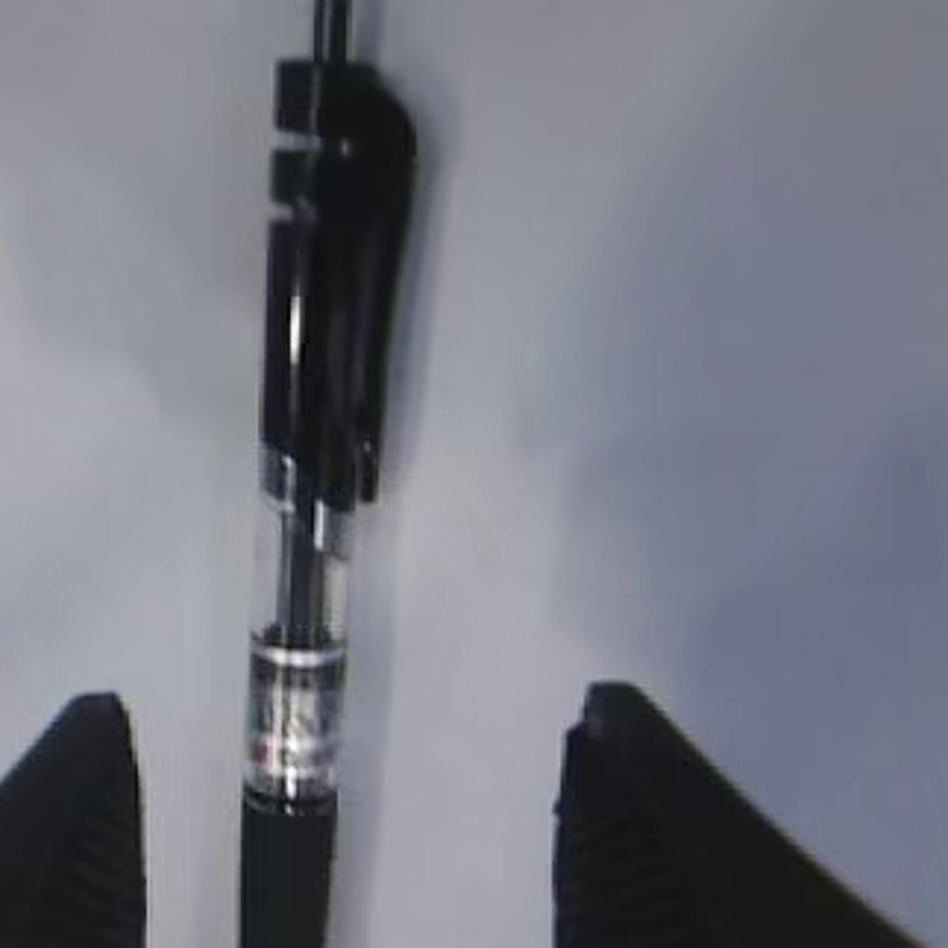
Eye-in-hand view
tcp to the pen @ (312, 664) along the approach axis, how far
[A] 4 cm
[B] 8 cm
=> [A] 4 cm
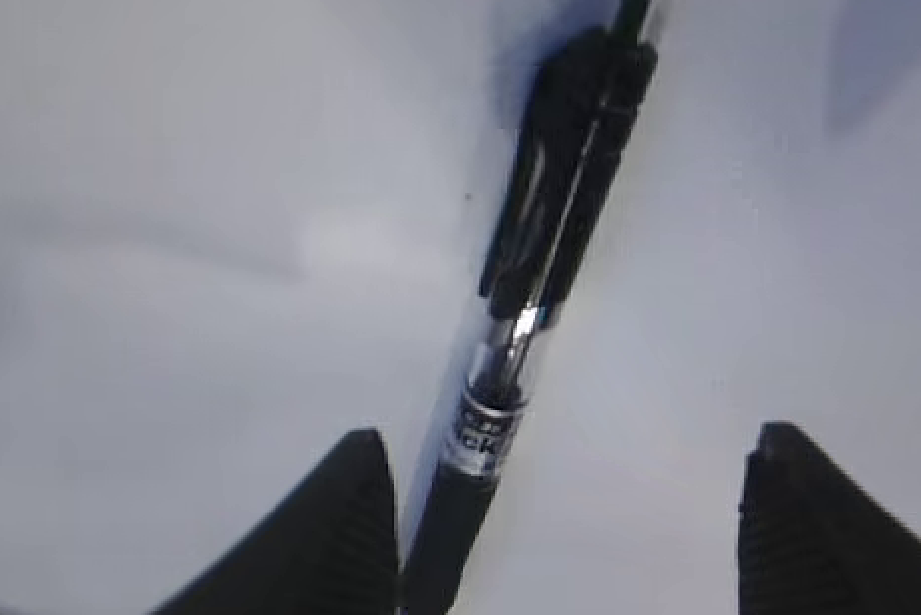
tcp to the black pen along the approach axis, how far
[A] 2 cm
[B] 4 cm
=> [B] 4 cm
